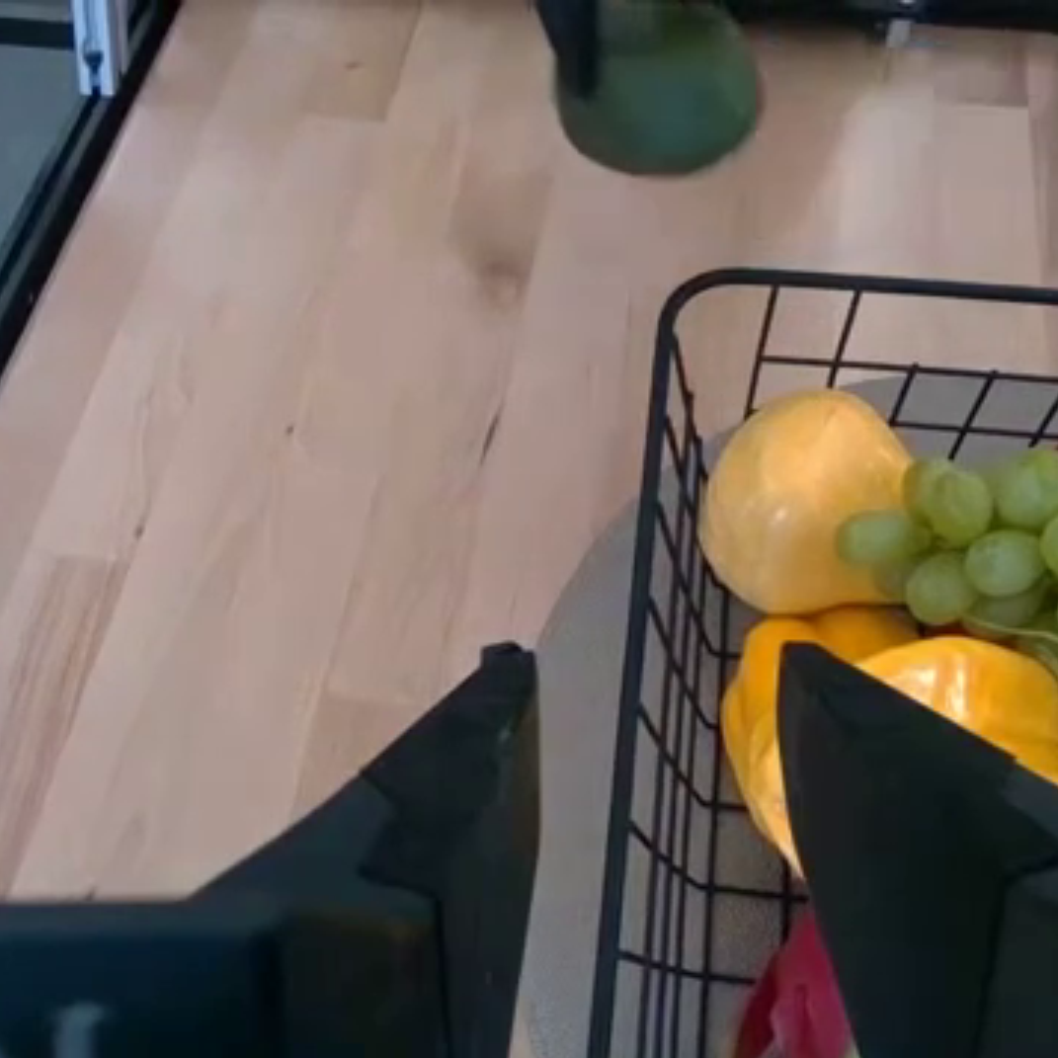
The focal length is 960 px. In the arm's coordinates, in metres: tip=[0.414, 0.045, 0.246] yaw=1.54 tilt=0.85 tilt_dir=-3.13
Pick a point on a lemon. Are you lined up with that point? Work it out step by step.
Lemon: pixel (807, 493)
Where the gripper would land if lowered vertically: (636, 915)
Offset right in the picture: about 0.056 m
Offset up in the picture: about 0.114 m
Picture right, in the arm's axes = (cos(yaw), sin(yaw)) = (cos(1.54), sin(1.54)) = (0.031, 1.000)
Picture up, in the arm's axes = (-sin(yaw), cos(yaw)) = (-1.000, 0.031)
Move = offset right * picture right + offset up * picture up = 0.056 * (0.031, 1.000) + 0.114 * (-1.000, 0.031) = (-0.112, 0.060) m
Goal = tip + move = (0.414, 0.045) + (-0.112, 0.060) = (0.302, 0.105) m
Distance to move = sqrt((-0.112)^2 + 0.060^2) = 0.127 m
Lined up (within 0.02 m)? 0.127 >= 0.02, so no
